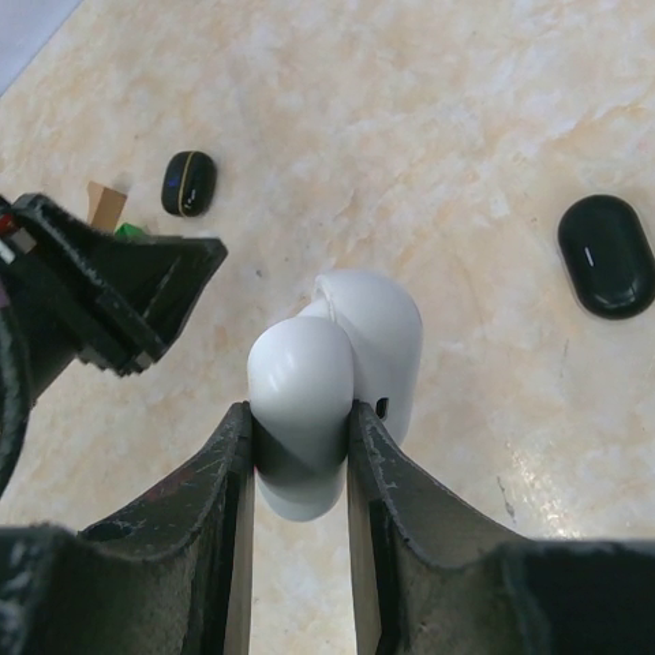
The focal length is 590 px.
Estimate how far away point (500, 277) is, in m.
0.346
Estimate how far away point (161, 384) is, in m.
0.478
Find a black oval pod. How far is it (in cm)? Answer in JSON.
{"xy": [609, 259], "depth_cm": 29.5}
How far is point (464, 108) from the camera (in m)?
0.372
